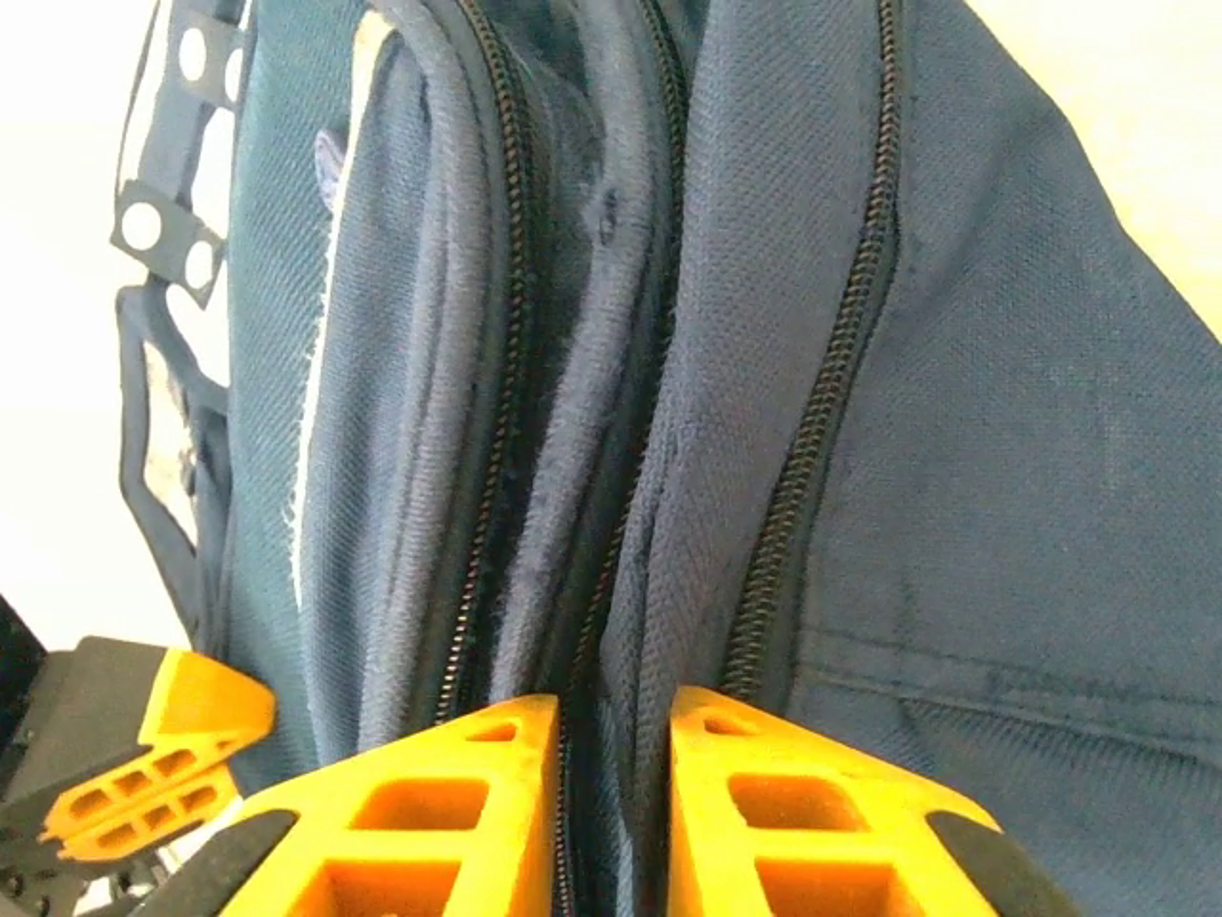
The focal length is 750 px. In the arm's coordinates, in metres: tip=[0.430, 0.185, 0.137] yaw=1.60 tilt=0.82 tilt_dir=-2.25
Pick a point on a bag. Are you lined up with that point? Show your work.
Bag: at (650, 478)
Where the gripper would land if lowered vertically: (612, 725)
Gap right in the image ≈ 0.006 m
Gap up in the image ≈ 0.031 m
Image right, in the arm's axes = (cos(yaw), sin(yaw)) = (cos(1.60), sin(1.60)) = (-0.029, 1.000)
Image up, in the arm's axes = (-sin(yaw), cos(yaw)) = (-1.000, -0.029)
Move = gap right * image right + gap up * image up = 0.006 * (-0.029, 1.000) + 0.031 * (-1.000, -0.029) = (-0.031, 0.005) m
Target = tip + move = (0.430, 0.185) + (-0.031, 0.005) = (0.399, 0.190) m
Length of the move = sqrt((-0.031)^2 + 0.005^2) = 0.031 m
Lined up (within 0.02 m)? 0.031 >= 0.02, so no
